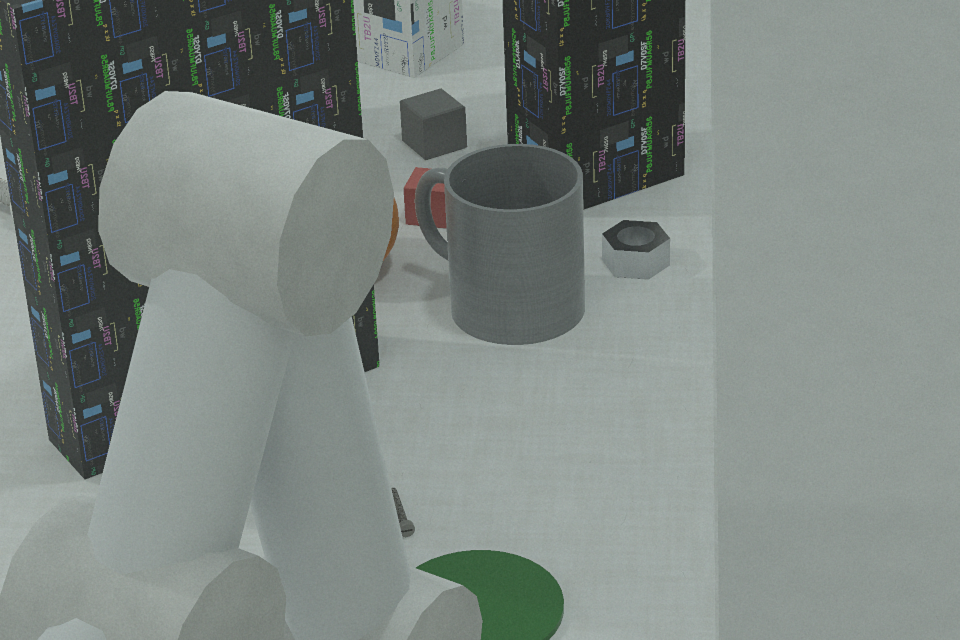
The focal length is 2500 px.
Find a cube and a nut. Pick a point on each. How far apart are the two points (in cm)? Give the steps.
Cube: at (433, 124), depth ≈ 173.4 cm
Nut: at (636, 249), depth ≈ 159.4 cm
Difference across the image ≈ 16.0 cm
Depth difference = 173.4 − 159.4 = 14.0 cm
Straight-line distance = √(difference across the image² + depth difference²) = √(16.0² + 14.0²) = 21.3 cm
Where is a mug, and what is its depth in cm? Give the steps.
Pixel: (510, 250)
Edge pixels: (498, 145), (501, 343)
Apparent span = √((501 − 498)² + (343 − 145)²) = 198 px
Physical span ≈ 12.5 cm
Depth = focal length × physical span ÷ apparent span = 2500 × 12.5 ÷ 198 = 157.8 cm
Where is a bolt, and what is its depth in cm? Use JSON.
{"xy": [404, 521], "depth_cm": 138.0}
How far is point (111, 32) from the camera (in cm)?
131.8
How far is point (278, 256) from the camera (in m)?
0.884
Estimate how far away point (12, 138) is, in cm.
134.9
